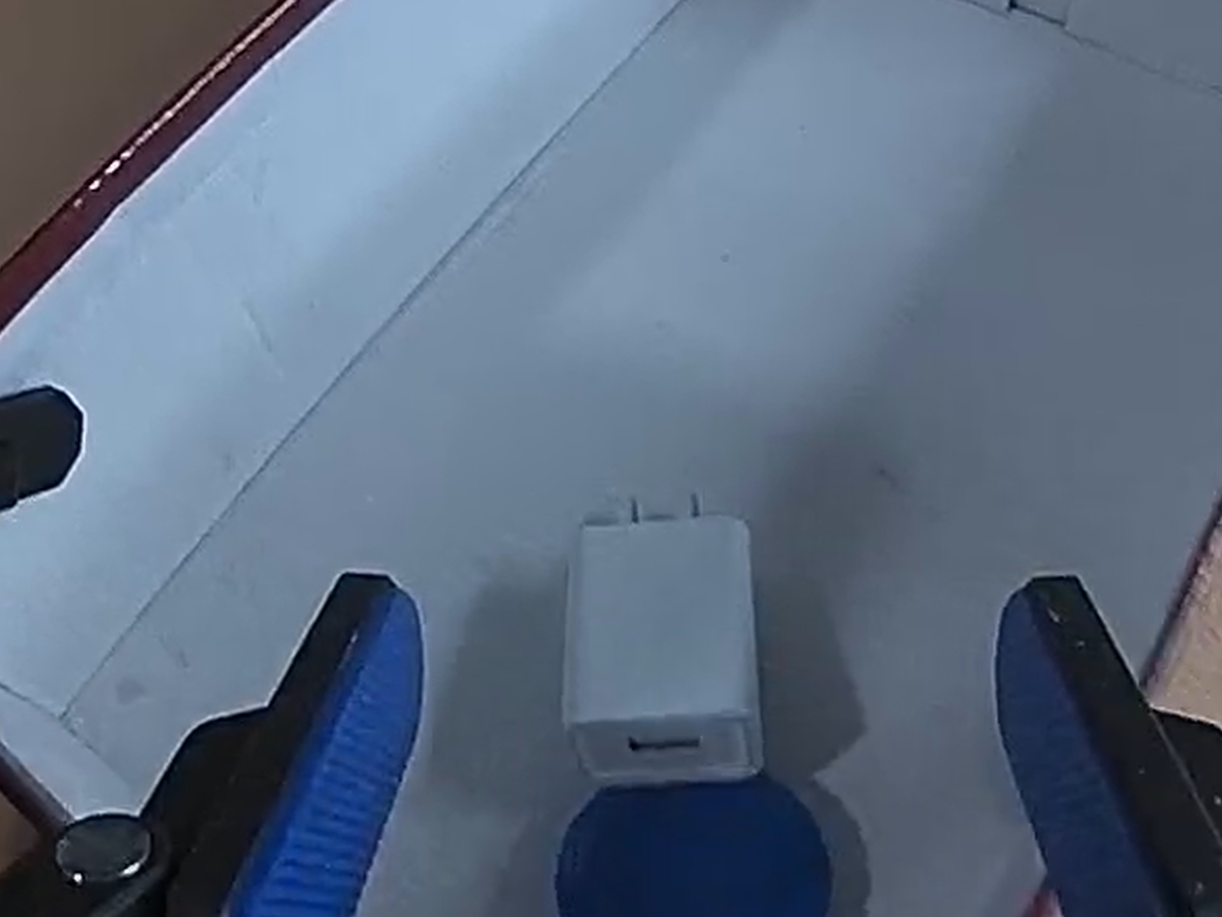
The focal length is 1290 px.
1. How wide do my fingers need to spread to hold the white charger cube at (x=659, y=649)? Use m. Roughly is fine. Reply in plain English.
To grasp the white charger cube at (x=659, y=649), the gripper must open about 0.04m.
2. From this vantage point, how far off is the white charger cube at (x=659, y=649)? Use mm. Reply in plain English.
The z-distance from the camera to the white charger cube at (x=659, y=649) is 226mm.
